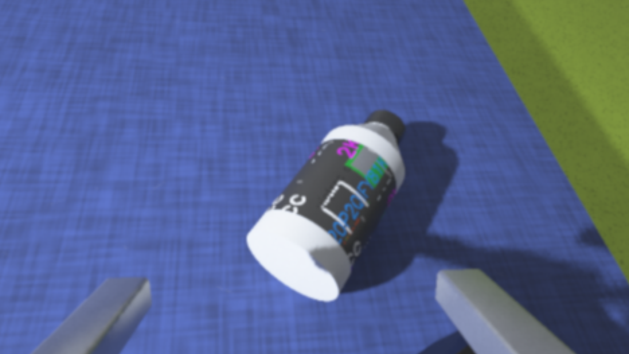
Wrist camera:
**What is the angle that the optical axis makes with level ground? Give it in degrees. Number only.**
54

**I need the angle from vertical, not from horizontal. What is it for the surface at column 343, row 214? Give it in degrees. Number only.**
70

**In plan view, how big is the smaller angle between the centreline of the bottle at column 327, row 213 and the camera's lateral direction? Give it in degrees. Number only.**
60

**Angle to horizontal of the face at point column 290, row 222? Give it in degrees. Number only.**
20

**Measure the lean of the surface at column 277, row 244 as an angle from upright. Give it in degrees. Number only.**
0

